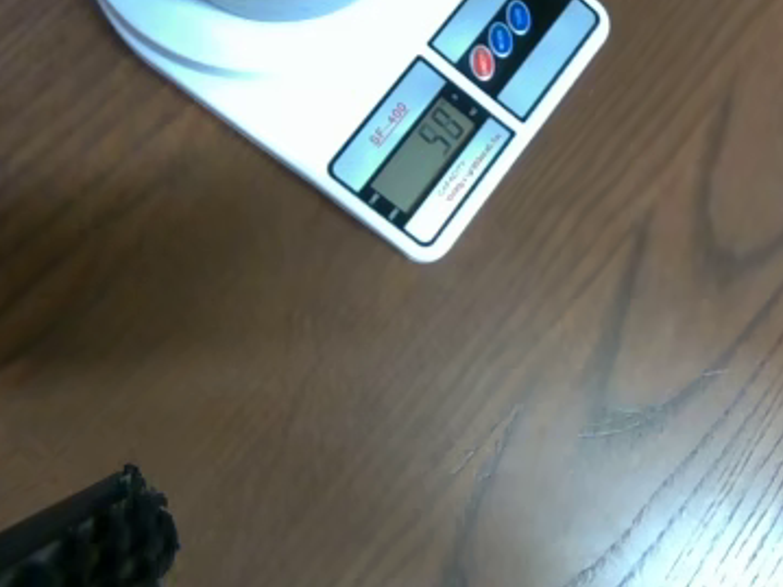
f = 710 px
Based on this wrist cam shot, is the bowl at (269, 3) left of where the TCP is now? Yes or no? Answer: Yes
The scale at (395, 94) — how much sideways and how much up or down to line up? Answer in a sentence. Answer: Correction is 43 mm to the left and 6 mm up.
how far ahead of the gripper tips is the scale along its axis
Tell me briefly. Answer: 240 mm forward.
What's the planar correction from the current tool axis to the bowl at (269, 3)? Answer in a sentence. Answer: The in-plane displacement from the gripper axis to the bowl at (269, 3) amounts to 82 mm to the left and 47 mm up.
